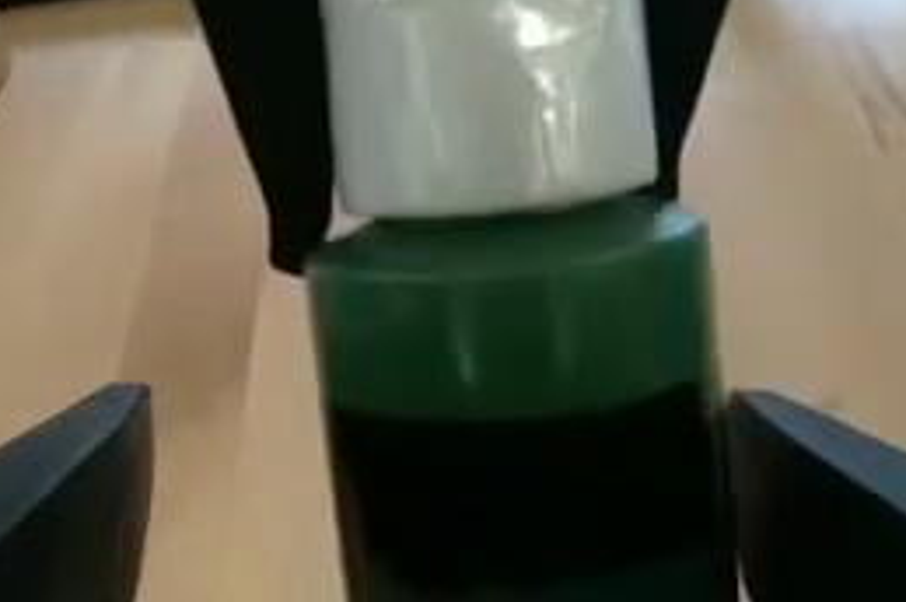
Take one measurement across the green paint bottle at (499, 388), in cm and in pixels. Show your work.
Physical span ≈ 3.1 cm
Opposite edges: (328, 402), (715, 372)
Apparent span = sqrt((715 - 328)^2 + (402 - 372)^2) = 388 px
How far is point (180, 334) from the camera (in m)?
0.413
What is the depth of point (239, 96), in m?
0.094
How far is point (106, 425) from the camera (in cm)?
9.4
